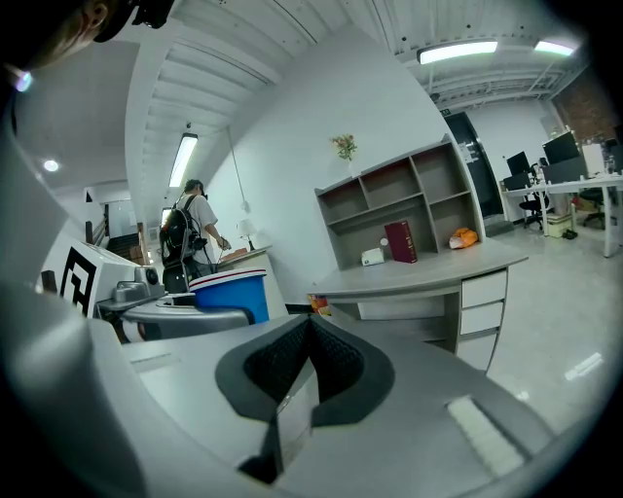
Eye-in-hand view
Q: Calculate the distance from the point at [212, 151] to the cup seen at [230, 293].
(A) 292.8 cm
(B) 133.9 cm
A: (A) 292.8 cm
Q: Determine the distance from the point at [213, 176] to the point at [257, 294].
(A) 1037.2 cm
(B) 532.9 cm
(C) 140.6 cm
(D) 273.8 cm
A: (D) 273.8 cm
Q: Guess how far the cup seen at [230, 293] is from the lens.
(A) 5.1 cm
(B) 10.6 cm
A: (B) 10.6 cm
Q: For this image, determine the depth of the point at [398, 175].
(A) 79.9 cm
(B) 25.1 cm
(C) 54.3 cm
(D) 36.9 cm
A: (A) 79.9 cm
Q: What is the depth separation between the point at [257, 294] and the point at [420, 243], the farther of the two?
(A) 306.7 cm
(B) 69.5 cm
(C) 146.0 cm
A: (B) 69.5 cm
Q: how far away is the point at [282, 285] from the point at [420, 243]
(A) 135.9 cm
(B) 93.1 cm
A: (A) 135.9 cm
